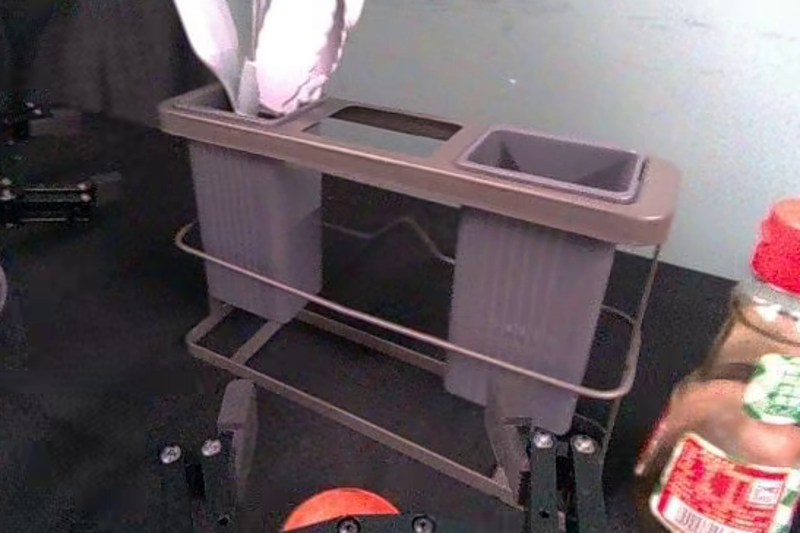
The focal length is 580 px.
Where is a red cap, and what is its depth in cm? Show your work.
Pixel: (775, 262)
Edges: (775, 204), (775, 286)
Span in the image = 286 - 204 = 82 px
Actual span ≈ 2.9 cm
Distance = focal length · actual span / span in the image = 580 · 2.9 / 82 = 20.5 cm
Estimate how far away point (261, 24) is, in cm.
28.7
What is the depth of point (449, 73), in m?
0.798
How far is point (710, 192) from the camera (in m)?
0.683
